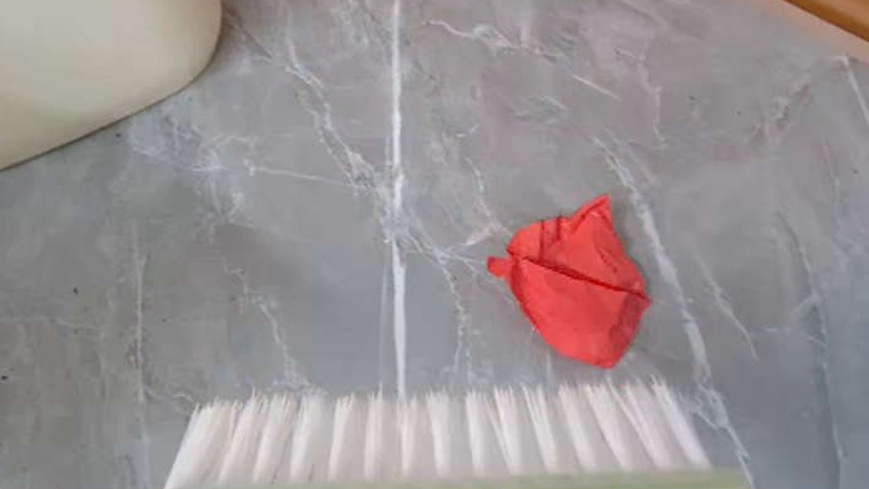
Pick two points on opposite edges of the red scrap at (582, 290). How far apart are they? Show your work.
Physical size ~ 5.5 cm
Endpoints: (526, 314), (637, 267)
Size in pixels = sqrt((637 - 526)**2 + (314 - 267)**2) = 121 px
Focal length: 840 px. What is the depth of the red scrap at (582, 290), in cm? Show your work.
Distance = focal length * physical size / size in pixels = 840 * 5.5 / 121 = 38.2 cm
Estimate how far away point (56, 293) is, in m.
0.394
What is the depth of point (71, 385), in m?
0.370
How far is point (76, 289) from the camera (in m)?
0.395
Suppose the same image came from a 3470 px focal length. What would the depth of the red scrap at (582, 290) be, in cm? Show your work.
Distance = focal length * physical size / size in pixels = 3470 * 5.5 / 121 = 157.7 cm
